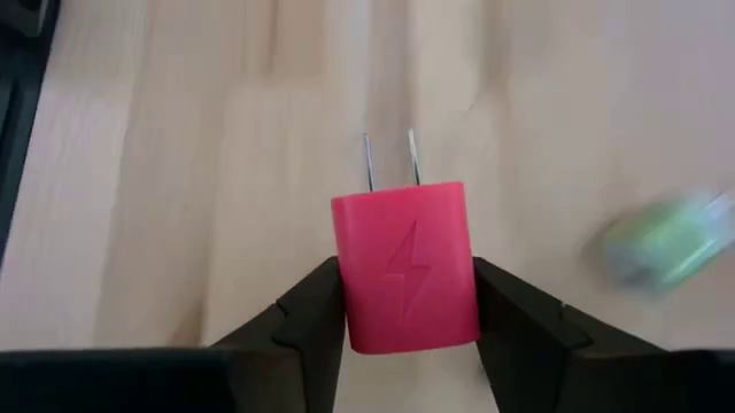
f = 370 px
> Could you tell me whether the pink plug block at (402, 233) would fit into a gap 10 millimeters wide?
no
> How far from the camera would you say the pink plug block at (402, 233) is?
8.5 centimeters
